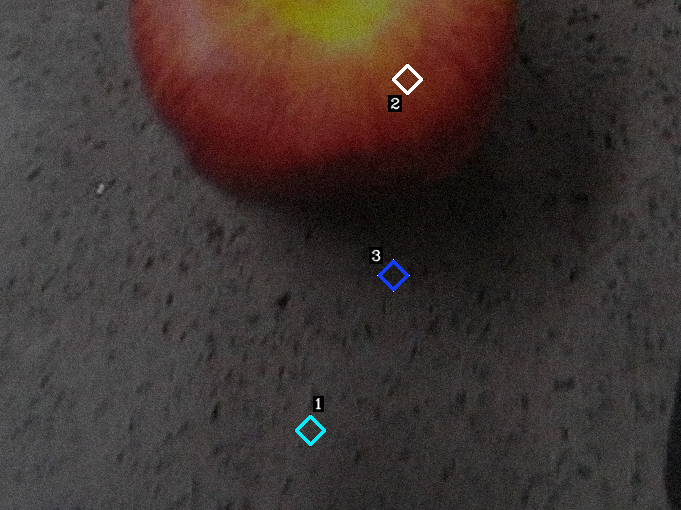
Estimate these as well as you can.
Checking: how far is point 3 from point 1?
33 mm.

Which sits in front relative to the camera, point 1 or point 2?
Point 2.

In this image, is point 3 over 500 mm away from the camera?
No.

